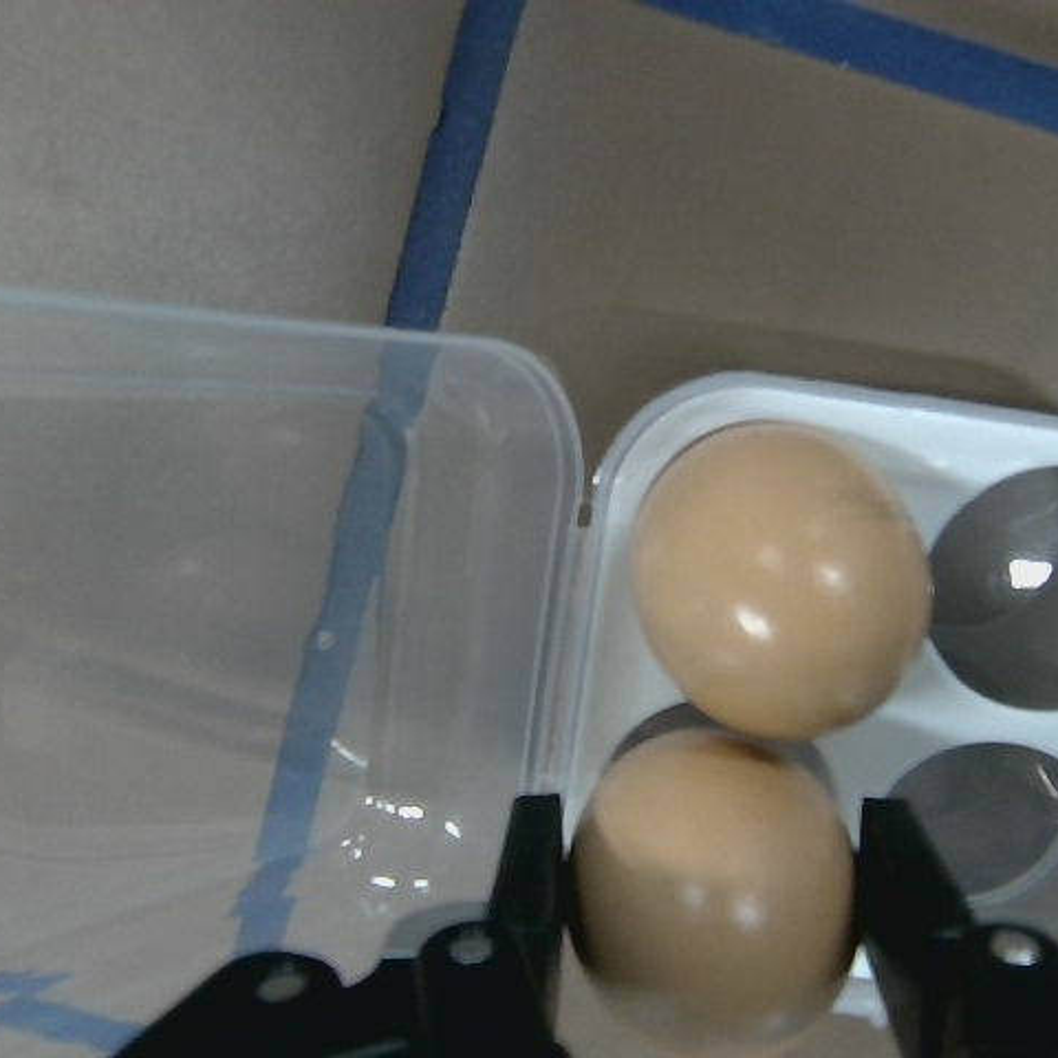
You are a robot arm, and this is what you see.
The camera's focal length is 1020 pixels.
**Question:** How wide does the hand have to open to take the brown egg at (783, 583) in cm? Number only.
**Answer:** 3.8

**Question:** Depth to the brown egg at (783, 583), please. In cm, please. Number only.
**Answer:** 12.5

